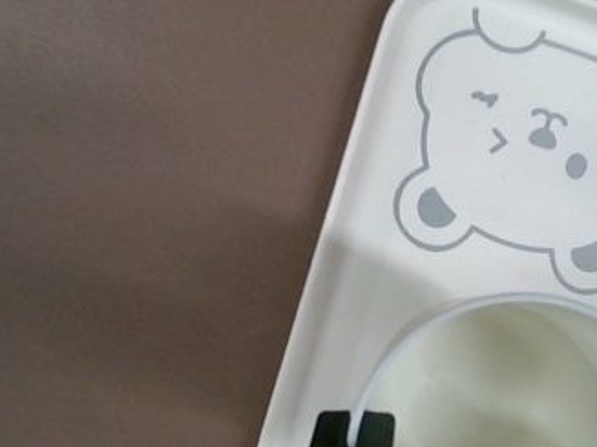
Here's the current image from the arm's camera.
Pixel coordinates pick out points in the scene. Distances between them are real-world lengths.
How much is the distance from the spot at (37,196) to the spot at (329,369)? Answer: 12.2cm
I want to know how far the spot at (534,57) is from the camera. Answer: 25.3cm
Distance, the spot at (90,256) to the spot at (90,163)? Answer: 3.3cm
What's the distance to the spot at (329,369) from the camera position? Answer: 26.4cm
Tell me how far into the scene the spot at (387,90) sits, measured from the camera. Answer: 25.6cm
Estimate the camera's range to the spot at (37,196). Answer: 26.7cm
